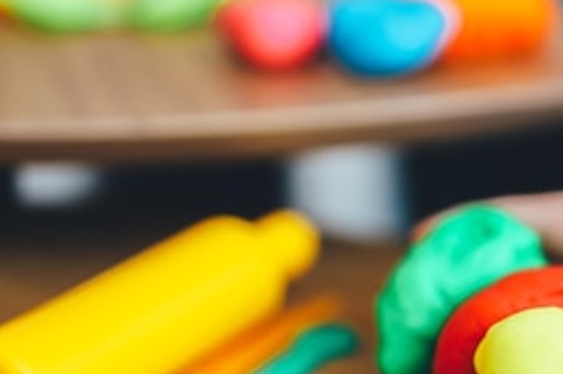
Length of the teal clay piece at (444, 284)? 4.8 centimeters
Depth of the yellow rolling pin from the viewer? 45.3 centimeters
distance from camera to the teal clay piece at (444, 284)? 46.9 centimeters
